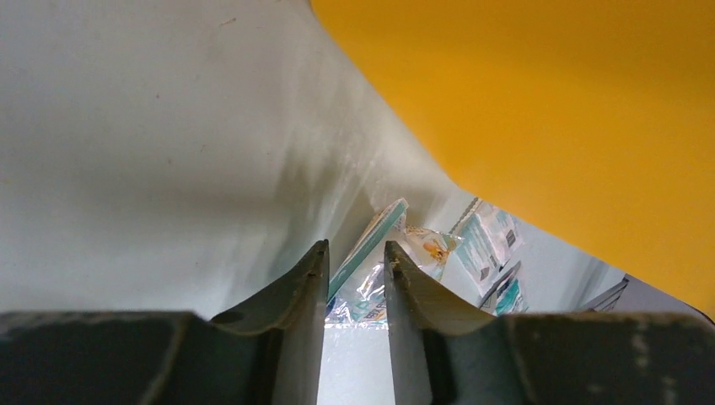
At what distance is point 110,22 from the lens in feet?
0.285

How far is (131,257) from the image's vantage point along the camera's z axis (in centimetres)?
11.3

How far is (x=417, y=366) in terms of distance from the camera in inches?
2.52

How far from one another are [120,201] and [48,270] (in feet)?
0.086

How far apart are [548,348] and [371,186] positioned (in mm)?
137

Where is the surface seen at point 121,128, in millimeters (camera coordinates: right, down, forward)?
(-65, -20, 97)

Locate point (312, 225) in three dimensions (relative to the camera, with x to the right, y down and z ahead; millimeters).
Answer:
(-20, 10, 154)

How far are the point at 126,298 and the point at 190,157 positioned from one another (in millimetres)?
51

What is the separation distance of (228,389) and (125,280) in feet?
0.299

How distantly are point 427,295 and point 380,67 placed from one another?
7.3cm

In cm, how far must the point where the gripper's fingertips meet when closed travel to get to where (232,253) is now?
4.8

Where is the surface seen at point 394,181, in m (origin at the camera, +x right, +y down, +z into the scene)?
(0.016, -0.010, 0.175)

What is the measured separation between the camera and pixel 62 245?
100mm

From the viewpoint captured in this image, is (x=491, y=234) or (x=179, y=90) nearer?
(x=179, y=90)

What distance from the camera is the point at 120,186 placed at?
103mm

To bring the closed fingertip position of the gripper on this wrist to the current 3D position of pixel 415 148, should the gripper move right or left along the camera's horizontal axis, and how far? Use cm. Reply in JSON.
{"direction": "right", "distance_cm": 2.8}

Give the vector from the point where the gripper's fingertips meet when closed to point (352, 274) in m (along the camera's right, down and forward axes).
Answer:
(-0.002, 0.014, 0.021)

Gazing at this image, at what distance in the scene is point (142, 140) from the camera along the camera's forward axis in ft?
0.334

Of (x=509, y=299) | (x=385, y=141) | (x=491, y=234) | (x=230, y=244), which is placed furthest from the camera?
(x=509, y=299)

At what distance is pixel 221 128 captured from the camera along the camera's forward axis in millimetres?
114

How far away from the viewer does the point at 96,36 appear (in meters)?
0.086

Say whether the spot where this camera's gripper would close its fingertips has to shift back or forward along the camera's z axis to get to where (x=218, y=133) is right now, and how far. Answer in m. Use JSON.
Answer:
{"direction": "back", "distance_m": 0.035}

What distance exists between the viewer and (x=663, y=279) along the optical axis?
119 mm

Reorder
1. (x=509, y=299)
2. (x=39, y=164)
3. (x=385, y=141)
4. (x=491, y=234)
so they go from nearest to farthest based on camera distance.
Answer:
(x=39, y=164) → (x=385, y=141) → (x=491, y=234) → (x=509, y=299)

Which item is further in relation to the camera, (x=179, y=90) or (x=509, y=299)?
(x=509, y=299)

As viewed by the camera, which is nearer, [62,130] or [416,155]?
[62,130]
